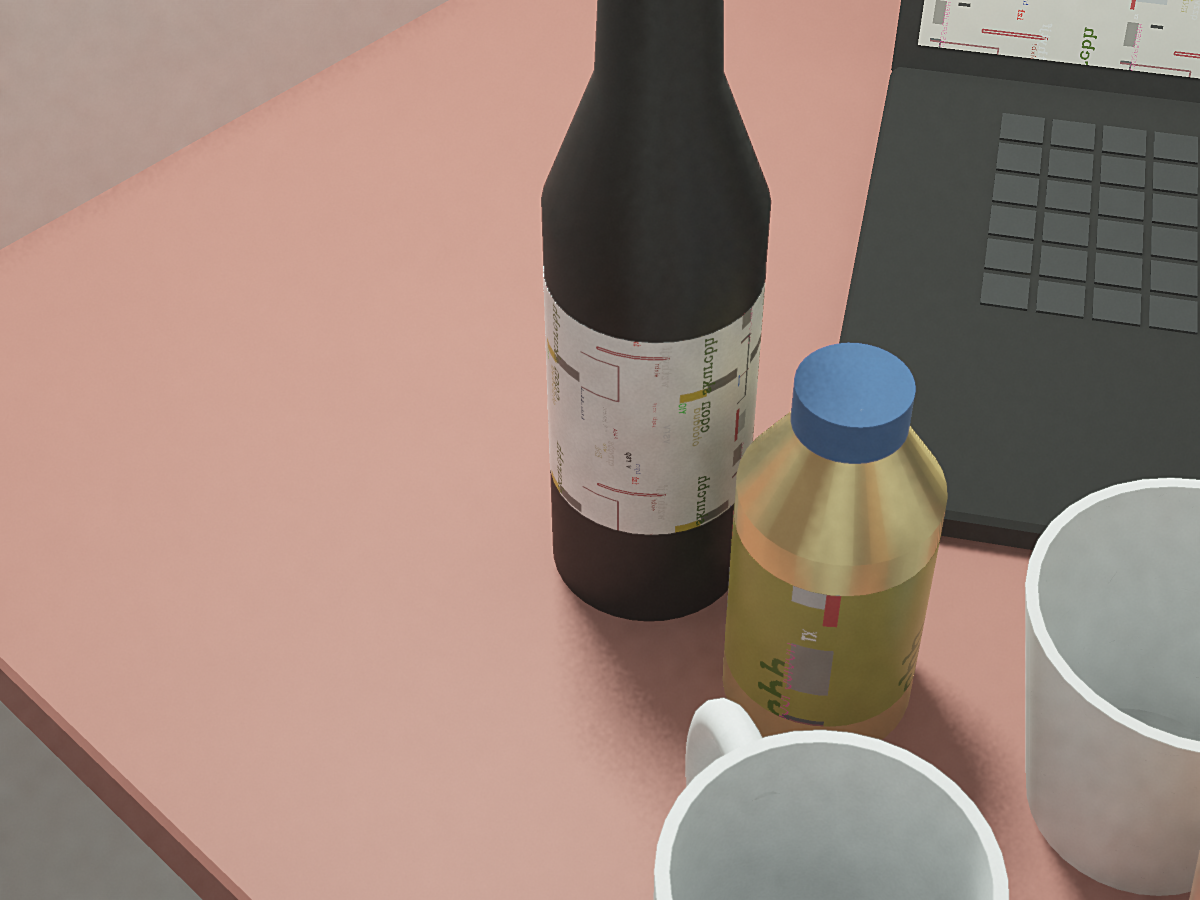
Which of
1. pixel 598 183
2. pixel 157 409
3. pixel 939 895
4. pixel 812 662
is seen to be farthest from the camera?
pixel 157 409

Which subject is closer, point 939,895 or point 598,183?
point 939,895

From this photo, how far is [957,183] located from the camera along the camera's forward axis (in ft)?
2.292

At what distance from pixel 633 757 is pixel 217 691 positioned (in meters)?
0.124

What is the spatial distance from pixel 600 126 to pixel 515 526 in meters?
0.174

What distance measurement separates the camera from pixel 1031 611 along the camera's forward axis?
1.534 ft

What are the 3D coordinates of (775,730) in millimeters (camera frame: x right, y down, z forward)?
(50, 79, 536)

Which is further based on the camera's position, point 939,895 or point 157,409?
point 157,409

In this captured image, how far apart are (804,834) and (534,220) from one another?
12.85 inches

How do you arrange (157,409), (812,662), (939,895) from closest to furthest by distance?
1. (939,895)
2. (812,662)
3. (157,409)

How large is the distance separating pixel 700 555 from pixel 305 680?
0.122 meters

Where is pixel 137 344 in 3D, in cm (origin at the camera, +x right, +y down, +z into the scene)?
(-16.1, -3.7, 65.8)

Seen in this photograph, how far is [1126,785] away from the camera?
1.522 feet

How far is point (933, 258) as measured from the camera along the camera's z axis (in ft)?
2.197

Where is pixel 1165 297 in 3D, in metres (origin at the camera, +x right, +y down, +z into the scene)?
(0.195, -0.053, 0.653)

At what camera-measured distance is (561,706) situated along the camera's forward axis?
0.551 meters

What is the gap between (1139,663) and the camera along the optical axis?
1.752ft

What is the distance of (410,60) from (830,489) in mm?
371

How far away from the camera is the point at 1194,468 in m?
0.599

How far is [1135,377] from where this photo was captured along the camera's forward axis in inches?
24.71

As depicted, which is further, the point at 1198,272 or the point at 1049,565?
the point at 1198,272

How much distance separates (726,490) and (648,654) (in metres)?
0.058

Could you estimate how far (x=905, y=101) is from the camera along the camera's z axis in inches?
28.89
